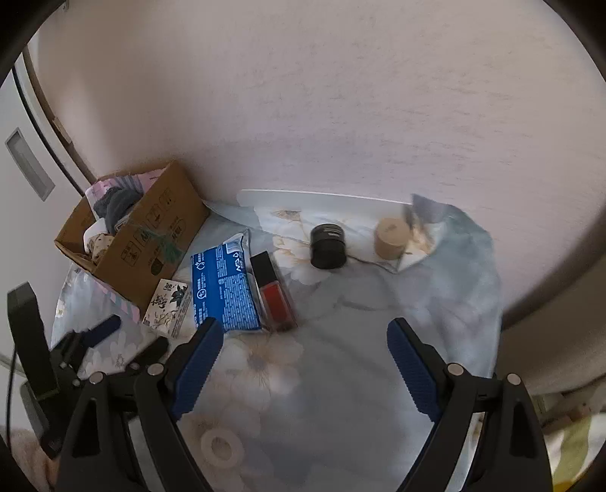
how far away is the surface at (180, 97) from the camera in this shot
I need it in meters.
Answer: 0.172
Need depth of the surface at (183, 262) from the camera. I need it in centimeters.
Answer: 26.8
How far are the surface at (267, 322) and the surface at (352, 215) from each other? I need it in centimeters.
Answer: 14.3
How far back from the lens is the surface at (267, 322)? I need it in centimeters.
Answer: 19.5
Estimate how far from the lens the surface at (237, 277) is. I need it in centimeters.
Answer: 21.9
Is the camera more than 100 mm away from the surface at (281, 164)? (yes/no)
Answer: Yes
